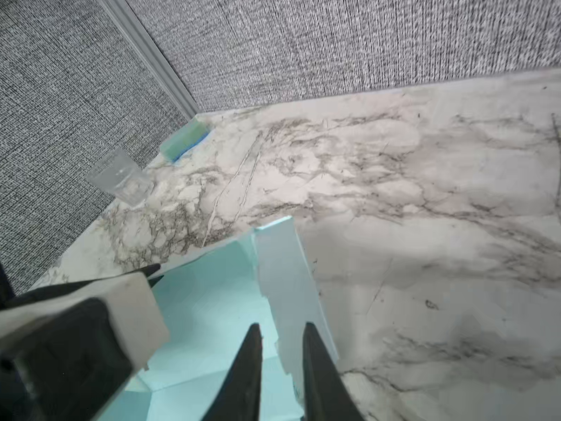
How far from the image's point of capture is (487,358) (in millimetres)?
147

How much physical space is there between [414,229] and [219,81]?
1.898ft

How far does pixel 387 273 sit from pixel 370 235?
0.128 feet

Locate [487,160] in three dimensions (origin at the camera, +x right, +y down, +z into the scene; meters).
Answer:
(0.195, -0.044, 0.218)

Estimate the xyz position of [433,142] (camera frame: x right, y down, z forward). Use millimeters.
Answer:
(170, -71, 257)

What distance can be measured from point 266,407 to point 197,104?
0.736 meters

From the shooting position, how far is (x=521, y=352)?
0.142m

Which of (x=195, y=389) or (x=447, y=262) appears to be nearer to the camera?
(x=447, y=262)

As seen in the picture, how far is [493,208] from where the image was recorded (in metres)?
0.193

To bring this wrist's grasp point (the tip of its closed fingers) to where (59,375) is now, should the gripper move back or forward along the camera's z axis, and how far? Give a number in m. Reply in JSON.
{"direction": "back", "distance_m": 0.025}

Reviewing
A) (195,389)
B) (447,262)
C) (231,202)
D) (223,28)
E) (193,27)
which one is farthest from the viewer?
(193,27)

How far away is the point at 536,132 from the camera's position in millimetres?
213

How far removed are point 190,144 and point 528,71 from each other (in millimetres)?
564

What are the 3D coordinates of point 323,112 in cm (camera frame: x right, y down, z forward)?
(7.3, -15.6, 39.2)

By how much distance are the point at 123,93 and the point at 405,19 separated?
65.5 centimetres

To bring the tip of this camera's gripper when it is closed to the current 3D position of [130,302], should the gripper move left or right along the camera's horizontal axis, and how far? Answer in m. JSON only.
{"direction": "left", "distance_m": 0.055}

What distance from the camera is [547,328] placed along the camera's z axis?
0.143 meters

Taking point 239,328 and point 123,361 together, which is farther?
point 239,328

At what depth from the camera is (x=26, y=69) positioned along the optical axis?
1.569ft

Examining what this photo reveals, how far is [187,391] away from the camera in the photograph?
8.58 inches

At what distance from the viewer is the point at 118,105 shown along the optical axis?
1.988ft

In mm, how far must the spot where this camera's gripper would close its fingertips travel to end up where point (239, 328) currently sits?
118

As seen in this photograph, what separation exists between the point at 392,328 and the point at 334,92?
0.400 m

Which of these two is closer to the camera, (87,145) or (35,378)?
(35,378)

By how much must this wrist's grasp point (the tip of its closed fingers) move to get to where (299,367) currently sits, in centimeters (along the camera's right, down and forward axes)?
(0.9, 2.4, 2.0)

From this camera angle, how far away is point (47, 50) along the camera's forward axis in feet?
1.625

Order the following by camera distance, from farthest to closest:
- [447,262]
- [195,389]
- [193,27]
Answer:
[193,27] → [195,389] → [447,262]
